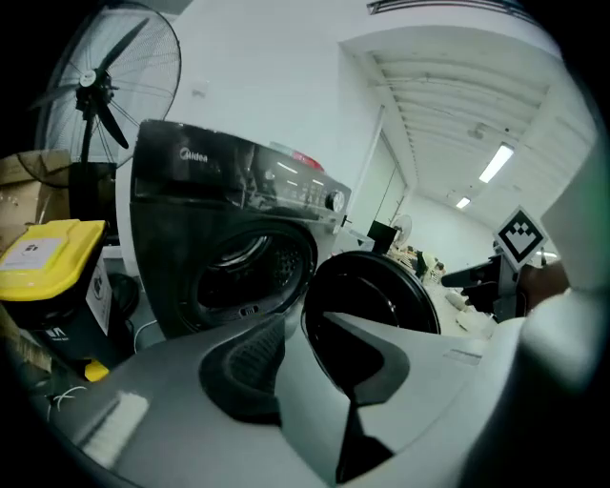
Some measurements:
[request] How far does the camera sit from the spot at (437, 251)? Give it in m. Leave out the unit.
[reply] 3.62
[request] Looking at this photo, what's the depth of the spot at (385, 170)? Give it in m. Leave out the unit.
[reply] 2.53
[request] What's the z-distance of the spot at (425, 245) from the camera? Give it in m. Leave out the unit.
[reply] 3.90
